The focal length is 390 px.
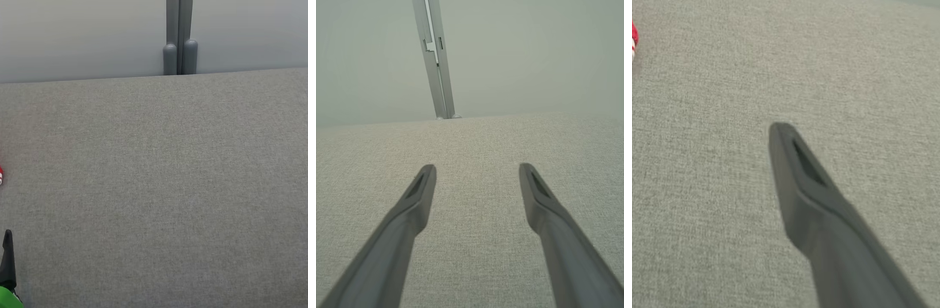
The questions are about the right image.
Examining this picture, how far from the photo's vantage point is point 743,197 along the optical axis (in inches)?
7.62

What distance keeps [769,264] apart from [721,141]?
2.75 inches

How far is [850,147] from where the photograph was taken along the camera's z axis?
241 millimetres

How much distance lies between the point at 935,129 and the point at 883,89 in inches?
1.67

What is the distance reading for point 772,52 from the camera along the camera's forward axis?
28.7 cm

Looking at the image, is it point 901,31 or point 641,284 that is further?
point 901,31

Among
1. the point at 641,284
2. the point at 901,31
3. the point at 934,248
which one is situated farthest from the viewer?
the point at 901,31

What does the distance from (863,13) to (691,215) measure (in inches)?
11.54

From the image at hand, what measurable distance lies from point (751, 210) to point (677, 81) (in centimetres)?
9.6

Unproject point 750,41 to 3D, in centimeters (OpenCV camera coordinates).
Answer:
(-2.5, -8.4, 28.8)

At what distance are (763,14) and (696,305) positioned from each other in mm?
251

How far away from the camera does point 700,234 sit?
17.3 centimetres

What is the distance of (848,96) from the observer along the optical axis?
0.903 ft

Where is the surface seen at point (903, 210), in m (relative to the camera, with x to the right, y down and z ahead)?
(0.058, 0.028, 0.223)

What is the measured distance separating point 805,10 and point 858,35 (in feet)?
0.171

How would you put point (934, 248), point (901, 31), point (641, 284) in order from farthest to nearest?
point (901, 31), point (934, 248), point (641, 284)

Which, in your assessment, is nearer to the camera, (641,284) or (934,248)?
(641,284)

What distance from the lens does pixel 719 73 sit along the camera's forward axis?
249 mm

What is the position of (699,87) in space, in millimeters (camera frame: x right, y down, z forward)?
(-53, -41, 234)

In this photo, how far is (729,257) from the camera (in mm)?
172

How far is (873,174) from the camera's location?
0.232 metres

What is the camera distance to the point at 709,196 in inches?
7.34
